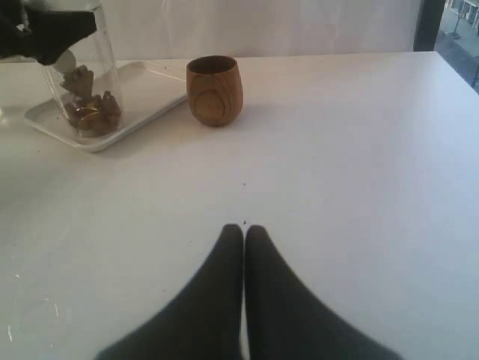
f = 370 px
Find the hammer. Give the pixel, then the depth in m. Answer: Hammer not visible.
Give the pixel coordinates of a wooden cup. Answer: (215, 90)
